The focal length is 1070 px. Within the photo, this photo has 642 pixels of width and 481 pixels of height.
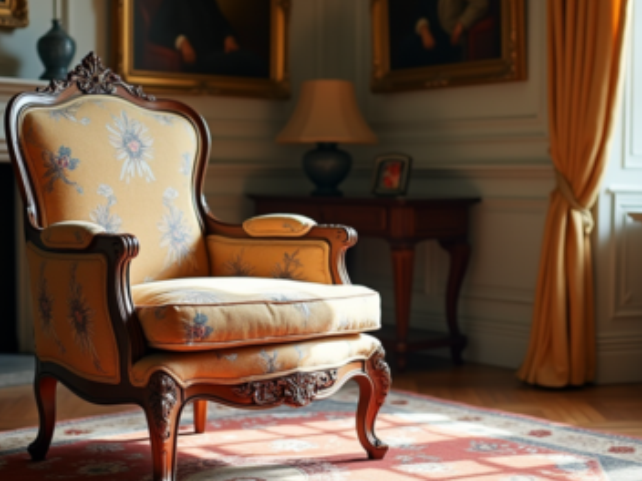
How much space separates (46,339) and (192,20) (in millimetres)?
2409

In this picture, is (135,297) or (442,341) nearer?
(135,297)

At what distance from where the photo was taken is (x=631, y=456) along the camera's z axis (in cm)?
307

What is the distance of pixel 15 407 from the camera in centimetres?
386

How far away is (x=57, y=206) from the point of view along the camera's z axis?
10.1ft

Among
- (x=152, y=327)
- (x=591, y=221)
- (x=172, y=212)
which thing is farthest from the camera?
(x=591, y=221)

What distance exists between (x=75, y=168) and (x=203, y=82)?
2019 mm

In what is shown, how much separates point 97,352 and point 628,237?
2420mm

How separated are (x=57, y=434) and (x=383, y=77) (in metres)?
2.54

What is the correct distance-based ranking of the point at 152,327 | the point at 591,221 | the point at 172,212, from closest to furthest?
the point at 152,327
the point at 172,212
the point at 591,221

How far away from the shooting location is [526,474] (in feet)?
9.48

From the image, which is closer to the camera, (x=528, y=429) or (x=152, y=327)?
(x=152, y=327)

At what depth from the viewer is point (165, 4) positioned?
4923mm

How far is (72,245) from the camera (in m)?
2.79

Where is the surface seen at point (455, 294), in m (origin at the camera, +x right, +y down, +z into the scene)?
(0.59, 0.24, 4.70)

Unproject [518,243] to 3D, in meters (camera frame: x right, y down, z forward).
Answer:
(0.85, 0.01, 4.60)

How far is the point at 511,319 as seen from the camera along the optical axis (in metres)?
4.65

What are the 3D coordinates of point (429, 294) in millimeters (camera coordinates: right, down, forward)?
(512, 253, 5059)

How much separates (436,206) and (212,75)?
4.29 ft

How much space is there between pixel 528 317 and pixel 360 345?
5.84ft

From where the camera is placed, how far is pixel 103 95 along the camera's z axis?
331cm

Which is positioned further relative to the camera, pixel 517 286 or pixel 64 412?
pixel 517 286

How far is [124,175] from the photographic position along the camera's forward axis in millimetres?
3220
